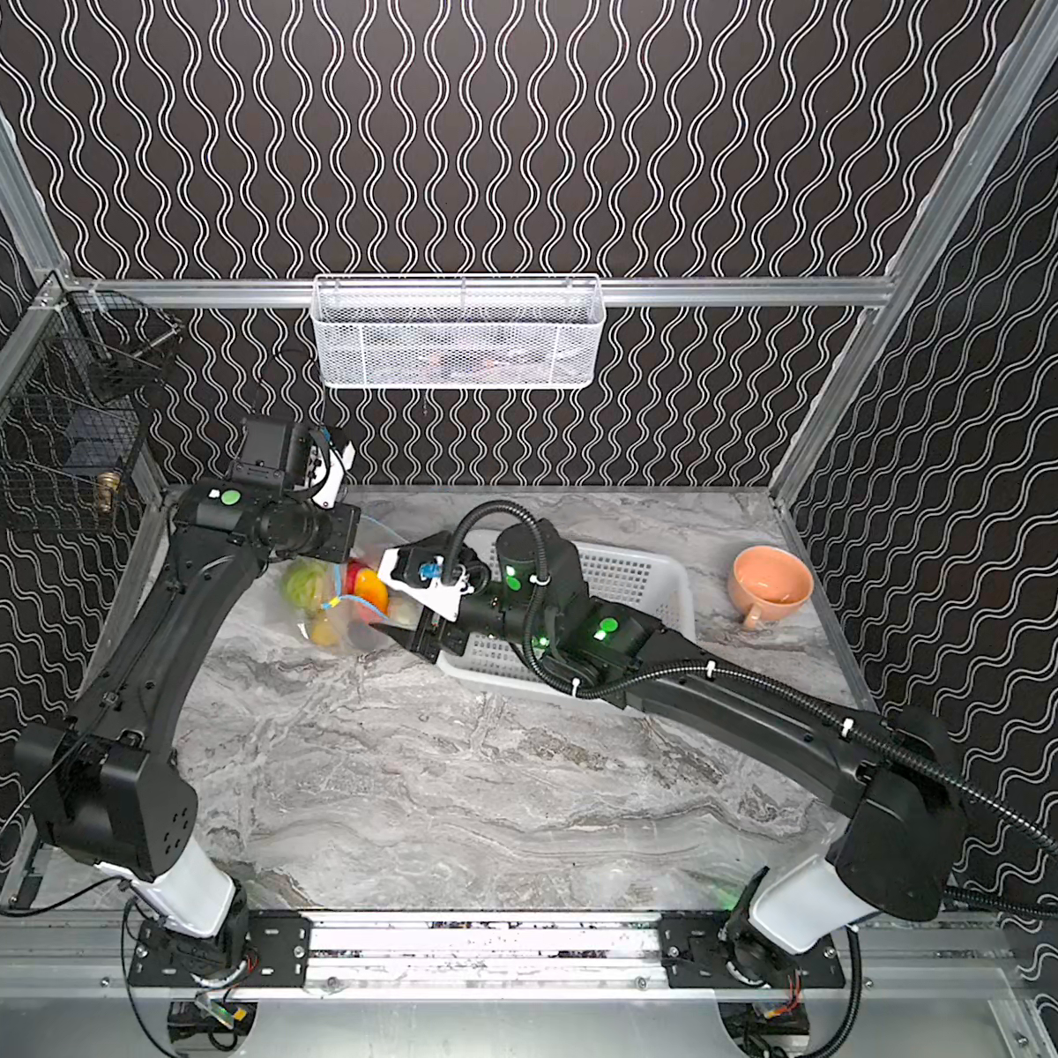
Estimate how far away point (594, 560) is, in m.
1.02
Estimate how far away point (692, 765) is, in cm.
90.2
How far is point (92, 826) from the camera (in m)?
0.46
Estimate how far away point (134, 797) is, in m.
0.42
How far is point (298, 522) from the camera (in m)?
0.65
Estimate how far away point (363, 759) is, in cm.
91.0
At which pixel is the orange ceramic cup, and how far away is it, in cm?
(764, 583), 106.5 cm
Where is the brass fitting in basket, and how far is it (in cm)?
(107, 481), 82.9 cm
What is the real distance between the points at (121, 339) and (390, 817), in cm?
82.4
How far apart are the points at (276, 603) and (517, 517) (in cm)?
63.7
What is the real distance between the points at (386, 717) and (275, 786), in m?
0.17
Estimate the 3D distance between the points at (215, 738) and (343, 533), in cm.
40.7
